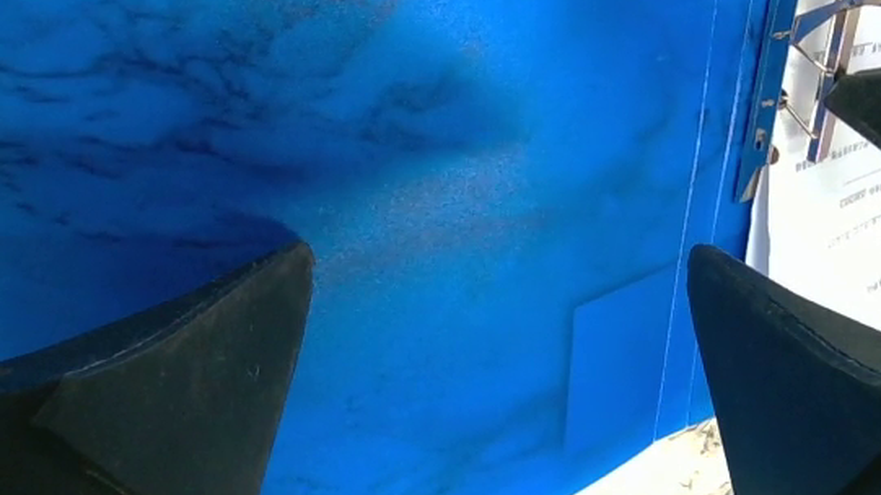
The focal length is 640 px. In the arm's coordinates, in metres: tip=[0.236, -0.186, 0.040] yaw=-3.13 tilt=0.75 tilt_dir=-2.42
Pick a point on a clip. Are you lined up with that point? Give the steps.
Clip: pixel (787, 31)
Where the gripper would land, going straight down: (438, 212)
Error right in the image ~ 0.133 m
Error up in the image ~ 0.035 m
Image right, in the arm's axes = (cos(yaw), sin(yaw)) = (cos(-3.13), sin(-3.13)) = (-1.000, -0.012)
Image up, in the arm's axes = (-sin(yaw), cos(yaw)) = (0.012, -1.000)
Move = error right * image right + error up * image up = 0.133 * (-1.000, -0.012) + 0.035 * (0.012, -1.000) = (-0.133, -0.037) m
Target = tip + move = (0.236, -0.186) + (-0.133, -0.037) = (0.103, -0.223) m
Distance to move = sqrt((-0.133)**2 + (-0.037)**2) = 0.138 m
Lined up (within 0.02 m)? 0.138 >= 0.02, so no
